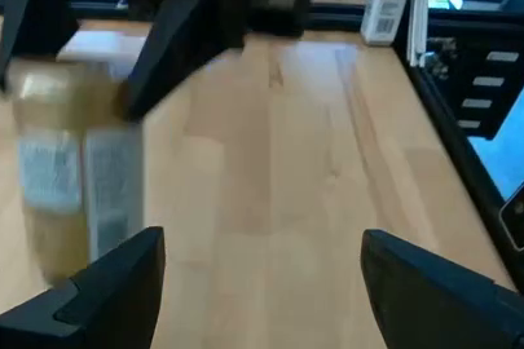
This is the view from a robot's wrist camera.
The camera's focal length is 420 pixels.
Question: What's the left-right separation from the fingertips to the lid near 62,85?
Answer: Left by 7.1 centimetres.

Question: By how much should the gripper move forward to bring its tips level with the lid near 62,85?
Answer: ~7.2 centimetres.

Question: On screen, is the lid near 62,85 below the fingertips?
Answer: No.

